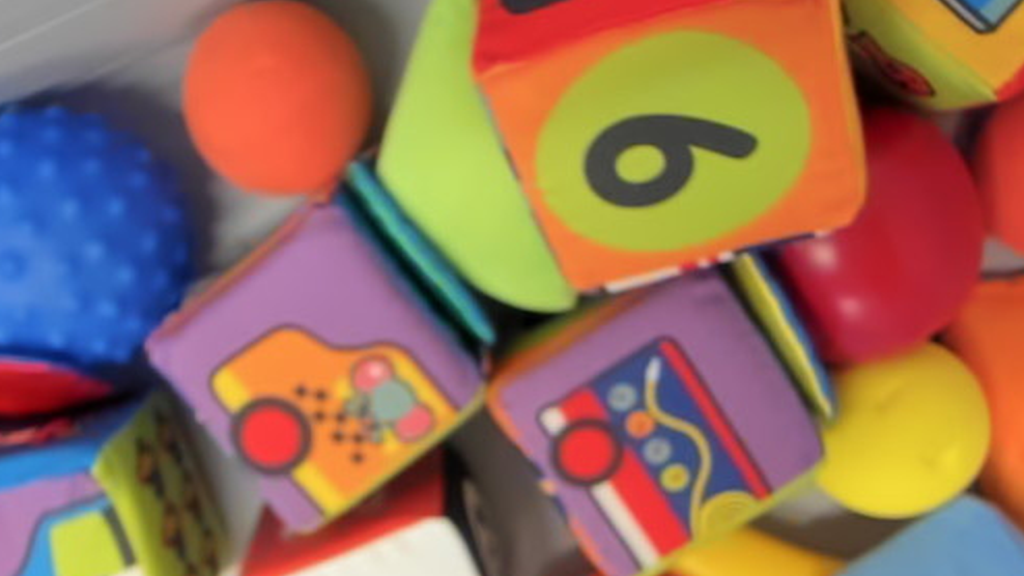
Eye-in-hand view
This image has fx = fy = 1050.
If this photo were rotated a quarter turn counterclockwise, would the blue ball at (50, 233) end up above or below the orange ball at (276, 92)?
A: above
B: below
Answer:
B
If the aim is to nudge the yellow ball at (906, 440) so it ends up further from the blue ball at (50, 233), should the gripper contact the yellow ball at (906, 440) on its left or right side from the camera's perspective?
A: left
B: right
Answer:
A
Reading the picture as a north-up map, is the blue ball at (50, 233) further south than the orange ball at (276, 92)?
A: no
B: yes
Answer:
B
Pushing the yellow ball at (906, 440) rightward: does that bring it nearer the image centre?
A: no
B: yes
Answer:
A
